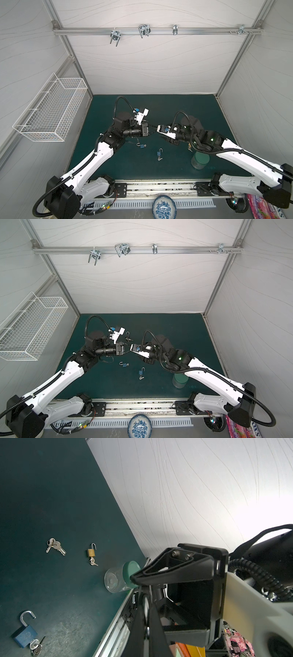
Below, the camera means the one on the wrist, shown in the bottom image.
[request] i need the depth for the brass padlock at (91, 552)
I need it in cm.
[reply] About 40.8 centimetres.
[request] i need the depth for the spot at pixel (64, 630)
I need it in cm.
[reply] About 28.6 centimetres.
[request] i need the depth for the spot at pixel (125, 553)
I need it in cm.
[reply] About 58.6 centimetres.
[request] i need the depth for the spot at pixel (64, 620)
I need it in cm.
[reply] About 29.2 centimetres.
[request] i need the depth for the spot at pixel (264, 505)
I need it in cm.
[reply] About 54.5 centimetres.
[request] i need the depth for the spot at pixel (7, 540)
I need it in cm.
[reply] About 24.6 centimetres.
